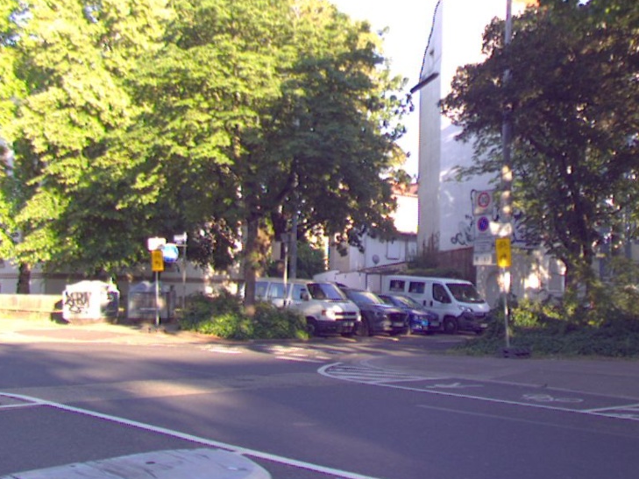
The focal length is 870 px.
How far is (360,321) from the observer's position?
29.3 metres

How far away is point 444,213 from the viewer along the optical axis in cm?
5319

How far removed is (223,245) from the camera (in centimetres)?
4482

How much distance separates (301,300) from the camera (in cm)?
2893

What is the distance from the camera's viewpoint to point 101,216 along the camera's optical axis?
118 ft

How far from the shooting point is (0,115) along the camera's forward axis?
49.0 m

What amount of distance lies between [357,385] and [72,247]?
25153 millimetres

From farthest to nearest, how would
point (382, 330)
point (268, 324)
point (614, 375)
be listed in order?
point (382, 330), point (268, 324), point (614, 375)

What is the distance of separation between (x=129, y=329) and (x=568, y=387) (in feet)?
74.4

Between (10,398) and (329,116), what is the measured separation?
17.5m

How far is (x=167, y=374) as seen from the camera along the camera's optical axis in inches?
575

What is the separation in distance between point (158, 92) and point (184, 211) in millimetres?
9885

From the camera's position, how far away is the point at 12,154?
4633 centimetres

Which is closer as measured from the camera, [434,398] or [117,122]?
[434,398]

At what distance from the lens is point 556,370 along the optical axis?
15.6m

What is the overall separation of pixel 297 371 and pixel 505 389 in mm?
4030

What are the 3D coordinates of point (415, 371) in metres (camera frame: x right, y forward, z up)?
(1.88, 16.82, -2.49)

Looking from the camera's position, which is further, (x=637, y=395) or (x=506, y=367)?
(x=506, y=367)

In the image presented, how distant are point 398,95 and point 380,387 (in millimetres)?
47018

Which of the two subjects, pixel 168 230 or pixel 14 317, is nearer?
pixel 168 230

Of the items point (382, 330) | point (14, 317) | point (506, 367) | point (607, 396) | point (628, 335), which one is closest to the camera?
point (607, 396)

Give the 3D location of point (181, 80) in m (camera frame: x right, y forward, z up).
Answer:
(-3.77, 24.80, 4.31)

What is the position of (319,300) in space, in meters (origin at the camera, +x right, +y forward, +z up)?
(0.05, 30.52, -2.10)
